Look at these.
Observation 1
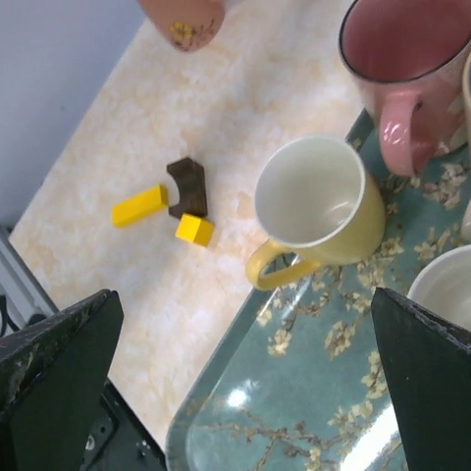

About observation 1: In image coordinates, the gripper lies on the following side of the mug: left.
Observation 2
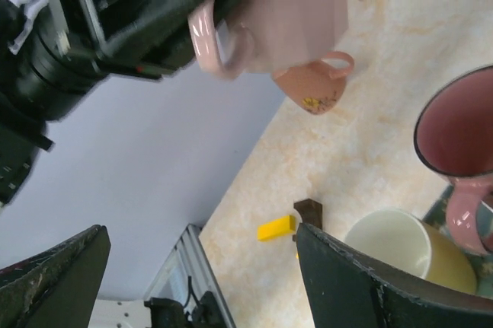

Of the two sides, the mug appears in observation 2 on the right.
